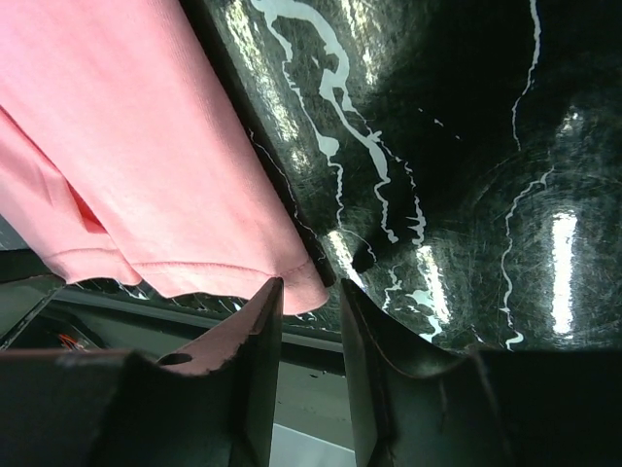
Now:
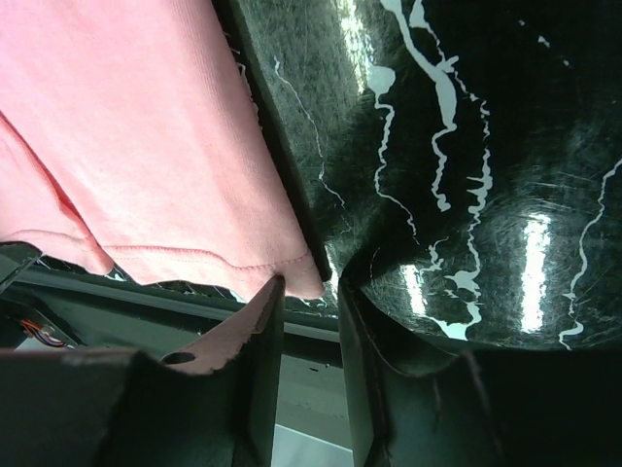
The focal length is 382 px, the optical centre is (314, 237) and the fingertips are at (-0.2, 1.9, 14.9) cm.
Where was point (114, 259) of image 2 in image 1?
[141, 275]
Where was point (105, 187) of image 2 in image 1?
[130, 210]
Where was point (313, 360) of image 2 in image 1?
[312, 367]
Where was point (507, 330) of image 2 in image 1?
[464, 339]
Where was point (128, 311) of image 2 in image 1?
[154, 326]
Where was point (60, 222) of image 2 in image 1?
[96, 238]
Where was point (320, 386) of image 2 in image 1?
[320, 391]
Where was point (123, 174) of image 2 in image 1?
[145, 198]
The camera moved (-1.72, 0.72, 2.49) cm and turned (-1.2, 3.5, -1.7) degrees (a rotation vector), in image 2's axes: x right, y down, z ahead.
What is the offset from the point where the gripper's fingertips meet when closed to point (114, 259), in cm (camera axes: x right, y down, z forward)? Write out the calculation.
In image 1: (141, 275)
Lens distortion: small
Without the rotation = (141, 275) rotated by (1.2, -3.5, 1.7) degrees = (111, 262)
Parallax in x = 111 - 114 = -3 px, too small to triangulate
Estimated depth: about 20.2 cm
Right of the camera = (x - centre x) * depth / focal length = (114 - 314) * 20.2 / 382 = -10.6 cm
Down from the camera = (y - centre y) * depth / focal length = (259 - 237) * 20.2 / 382 = 1.2 cm
From the fingertips = (right, down, depth) - fingertips = (-10.6, 1.2, 20.2) - (-0.2, 1.9, 14.9) = (-10.4, -0.7, 5.3) cm
Between the fingers? no
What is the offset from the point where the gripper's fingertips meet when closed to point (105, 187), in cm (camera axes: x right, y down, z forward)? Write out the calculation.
In image 1: (130, 210)
Lens distortion: small
Without the rotation = (130, 210) rotated by (1.2, -3.5, 1.7) degrees = (101, 195)
Parallax in y = 195 - 187 = 8 px, too small to triangulate
Estimated depth: about 16.2 cm
Right of the camera: about -9.0 cm
Down from the camera: about -2.2 cm
From the fingertips = (right, down, depth) - fingertips = (-9.0, -2.2, 16.2) - (-0.2, 1.9, 14.9) = (-8.8, -4.1, 1.3) cm
Between the fingers? no
